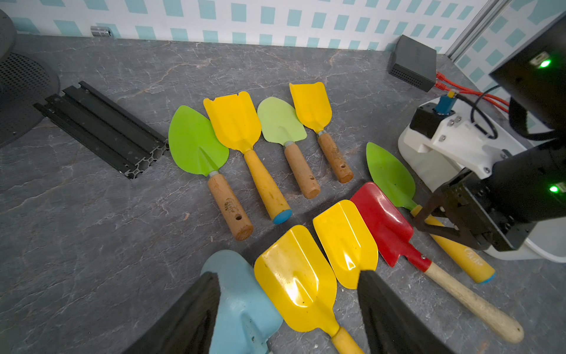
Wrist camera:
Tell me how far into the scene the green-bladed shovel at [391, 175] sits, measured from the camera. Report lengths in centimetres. approx. 31.8 cm
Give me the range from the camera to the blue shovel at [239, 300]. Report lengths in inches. approx. 7.7 in
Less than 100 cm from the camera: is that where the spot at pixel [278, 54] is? yes
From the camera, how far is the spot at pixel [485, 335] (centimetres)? approx. 23.3 cm
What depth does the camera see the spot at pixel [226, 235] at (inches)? approx. 9.1 in
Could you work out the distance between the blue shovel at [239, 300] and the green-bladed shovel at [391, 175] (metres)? approx. 0.272 m
